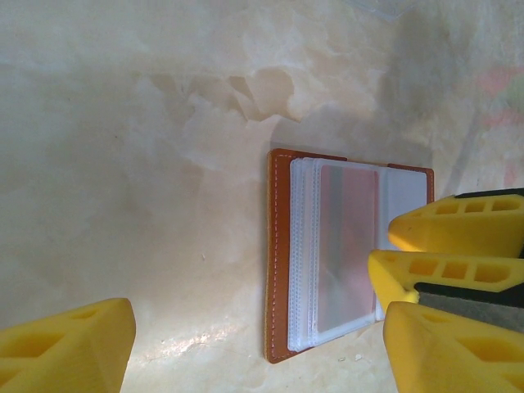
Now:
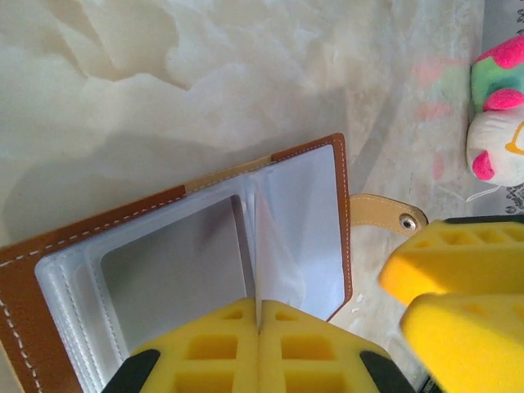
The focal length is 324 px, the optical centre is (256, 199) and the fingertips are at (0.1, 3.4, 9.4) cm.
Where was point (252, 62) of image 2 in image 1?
[339, 99]
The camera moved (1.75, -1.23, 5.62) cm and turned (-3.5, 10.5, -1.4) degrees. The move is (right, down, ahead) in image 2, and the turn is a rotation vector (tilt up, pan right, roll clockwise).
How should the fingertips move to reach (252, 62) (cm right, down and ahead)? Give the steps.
In image 1: (339, 99)
Lens distortion: small
With the camera's turn undone = (339, 99) rotated by (3.5, -10.5, 1.4) degrees = (282, 82)
Shift in x = 282 - 252 = 30 px
Pixels from centre = 282 - 256 = 26 px
Depth = (focal length * move right - pixels from centre * move ahead) / shift = (324 * 1.75 - 26 * 5.62) / 30 = (567 - 146.12) / 30 = 420.88 / 30 = 14.0 cm
Right of the camera = (x - centre x) * depth / focal length = (252 - 256) * 14.0 / 324 = -0.2 cm
Down from the camera = (y - centre y) * depth / focal length = (62 - 199) * 14.0 / 324 = -5.9 cm
Offset = (right, down, depth) - fingertips = (-0.2, -5.9, 14.0) - (0.1, 3.4, 9.4) = (-0.3, -9.3, 4.6) cm
Between the fingers? no
